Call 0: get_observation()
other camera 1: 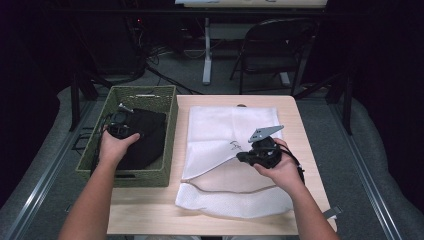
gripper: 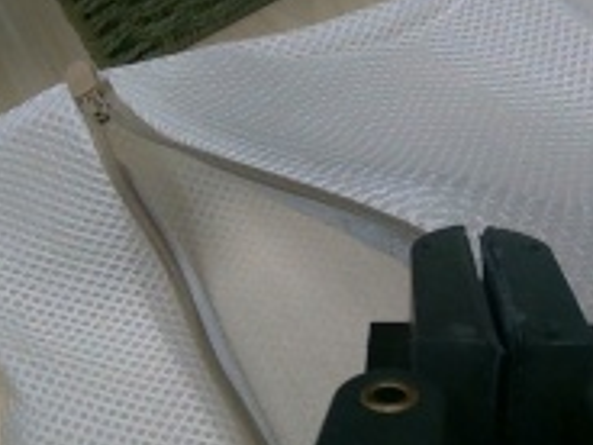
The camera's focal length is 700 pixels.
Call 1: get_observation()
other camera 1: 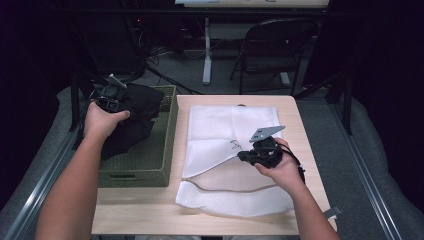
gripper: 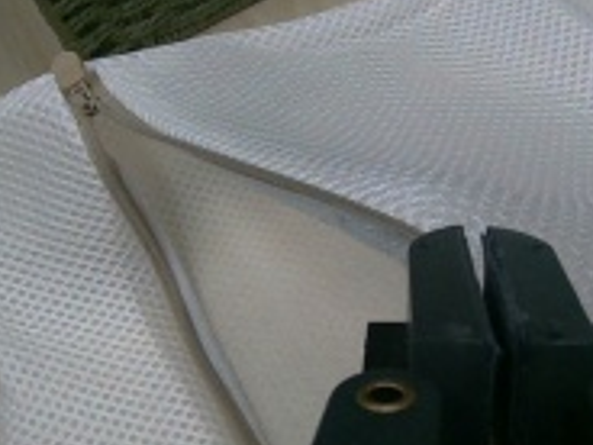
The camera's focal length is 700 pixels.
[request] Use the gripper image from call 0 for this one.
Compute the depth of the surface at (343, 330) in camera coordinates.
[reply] roughly 9.8 inches
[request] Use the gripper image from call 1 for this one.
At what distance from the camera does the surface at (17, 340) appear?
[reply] roughly 9.8 inches
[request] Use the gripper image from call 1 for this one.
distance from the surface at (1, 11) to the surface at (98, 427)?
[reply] roughly 9.4 inches
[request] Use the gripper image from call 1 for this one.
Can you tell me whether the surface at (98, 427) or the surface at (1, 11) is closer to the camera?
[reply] the surface at (98, 427)
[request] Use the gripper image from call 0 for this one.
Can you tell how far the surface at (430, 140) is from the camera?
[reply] roughly 10.6 inches
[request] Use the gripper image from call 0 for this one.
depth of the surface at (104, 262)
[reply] roughly 10.6 inches
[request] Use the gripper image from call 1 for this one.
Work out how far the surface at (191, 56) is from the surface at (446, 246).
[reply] roughly 8.0 inches
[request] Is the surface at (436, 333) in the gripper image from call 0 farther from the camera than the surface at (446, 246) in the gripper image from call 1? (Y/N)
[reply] N
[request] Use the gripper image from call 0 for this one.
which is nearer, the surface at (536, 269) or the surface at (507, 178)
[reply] the surface at (536, 269)
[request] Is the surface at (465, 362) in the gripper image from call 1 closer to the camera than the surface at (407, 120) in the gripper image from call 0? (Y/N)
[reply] Y
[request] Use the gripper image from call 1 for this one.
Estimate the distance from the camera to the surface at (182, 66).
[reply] roughly 11.2 inches
